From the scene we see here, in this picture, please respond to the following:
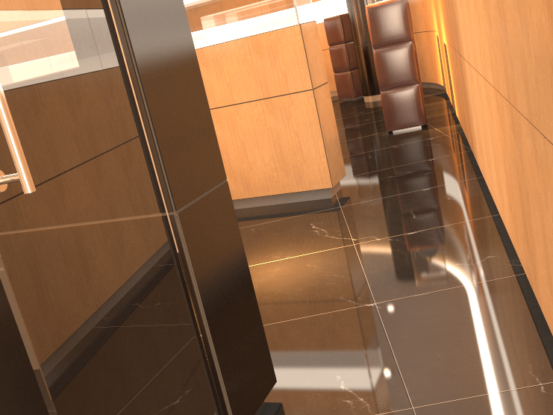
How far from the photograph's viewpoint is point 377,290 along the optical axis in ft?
11.7

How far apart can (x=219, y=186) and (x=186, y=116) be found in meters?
0.30

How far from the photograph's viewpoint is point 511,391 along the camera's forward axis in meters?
2.41

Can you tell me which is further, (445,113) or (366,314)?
(445,113)

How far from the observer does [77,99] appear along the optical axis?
1725 millimetres

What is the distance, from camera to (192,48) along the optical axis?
238 centimetres

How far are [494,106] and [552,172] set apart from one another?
145 centimetres

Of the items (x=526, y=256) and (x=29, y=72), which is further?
(x=526, y=256)

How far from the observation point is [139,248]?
193cm

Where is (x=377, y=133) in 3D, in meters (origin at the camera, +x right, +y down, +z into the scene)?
(1.24, -0.92, 8.25)

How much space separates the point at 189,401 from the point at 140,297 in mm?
435

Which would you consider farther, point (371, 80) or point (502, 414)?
point (371, 80)

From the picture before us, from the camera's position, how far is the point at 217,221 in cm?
242

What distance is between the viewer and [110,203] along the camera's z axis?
1799mm

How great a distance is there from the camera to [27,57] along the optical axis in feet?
5.03

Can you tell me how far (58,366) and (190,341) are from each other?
2.52ft

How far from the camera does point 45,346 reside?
141 cm

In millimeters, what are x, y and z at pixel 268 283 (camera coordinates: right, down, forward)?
(-50, 463, 4028)

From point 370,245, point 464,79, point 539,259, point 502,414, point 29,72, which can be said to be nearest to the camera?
point 29,72

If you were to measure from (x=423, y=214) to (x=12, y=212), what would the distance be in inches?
144

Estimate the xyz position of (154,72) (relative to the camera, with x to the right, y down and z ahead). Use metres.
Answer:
(-0.39, -0.44, 2.14)

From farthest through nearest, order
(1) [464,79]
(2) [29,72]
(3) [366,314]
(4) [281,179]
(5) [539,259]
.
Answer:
(4) [281,179] → (1) [464,79] → (3) [366,314] → (5) [539,259] → (2) [29,72]

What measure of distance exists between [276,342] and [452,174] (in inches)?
115
